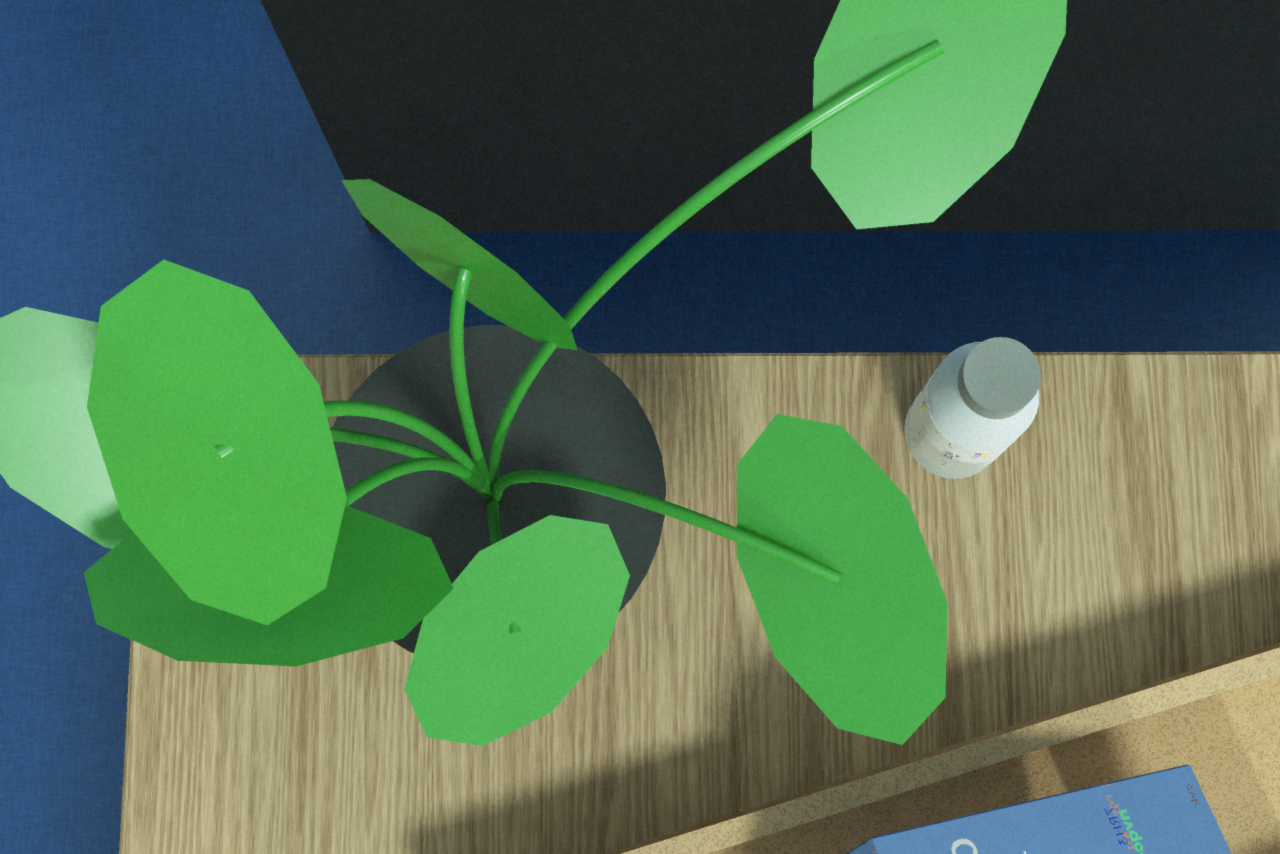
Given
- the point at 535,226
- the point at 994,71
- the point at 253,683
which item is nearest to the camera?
the point at 994,71

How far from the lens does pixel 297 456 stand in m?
0.41

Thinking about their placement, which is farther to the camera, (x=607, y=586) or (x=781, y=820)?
(x=781, y=820)

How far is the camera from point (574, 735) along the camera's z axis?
2.515 feet

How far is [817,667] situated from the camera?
507 millimetres

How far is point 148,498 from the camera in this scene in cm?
42.1

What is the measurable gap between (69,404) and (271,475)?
110 mm

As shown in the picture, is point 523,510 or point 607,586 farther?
point 523,510

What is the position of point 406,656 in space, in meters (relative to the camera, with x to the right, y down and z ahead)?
(-0.101, 0.100, 0.773)

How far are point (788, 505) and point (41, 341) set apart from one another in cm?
21.3

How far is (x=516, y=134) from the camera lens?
132.4 cm

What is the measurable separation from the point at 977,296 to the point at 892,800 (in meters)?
0.85

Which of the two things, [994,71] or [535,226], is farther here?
[535,226]

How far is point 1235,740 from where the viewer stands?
2.506ft

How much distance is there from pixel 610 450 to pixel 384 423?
86mm

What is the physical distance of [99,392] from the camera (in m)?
0.41

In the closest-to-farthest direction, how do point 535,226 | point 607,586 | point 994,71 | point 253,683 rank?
point 994,71 < point 607,586 < point 253,683 < point 535,226

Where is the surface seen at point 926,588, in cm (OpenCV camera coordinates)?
(7.9, 4.4, 49.0)

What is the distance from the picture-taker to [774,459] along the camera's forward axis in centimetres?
50.4

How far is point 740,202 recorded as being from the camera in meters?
1.48

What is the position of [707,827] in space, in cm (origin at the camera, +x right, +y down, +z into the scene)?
(2.6, 15.4, 68.6)

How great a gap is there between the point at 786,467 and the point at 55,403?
20.5 centimetres

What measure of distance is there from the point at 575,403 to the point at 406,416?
18.8 centimetres
